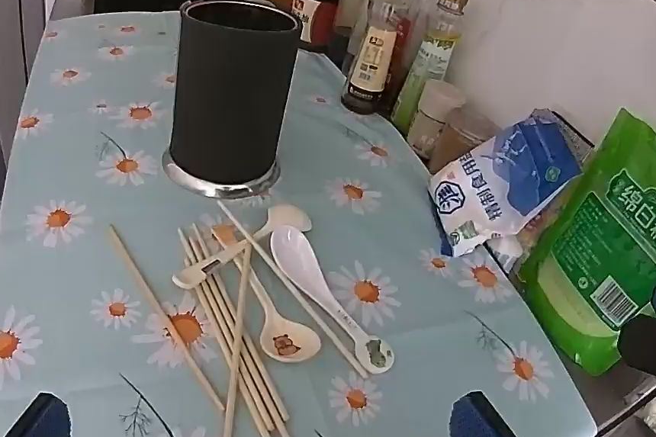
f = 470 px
- Set the gripper width for the black cylindrical utensil holder: how wide is it? Tell me briefly.
- Around 98 millimetres, I'd say.
- What distance separates the black cylindrical utensil holder from the camera? Tell me briefly.
- 343 millimetres or so.
- Please tell me the depth of the green sugar bag as seen from the camera. Answer in a sentence.
- I'd estimate 294 millimetres.
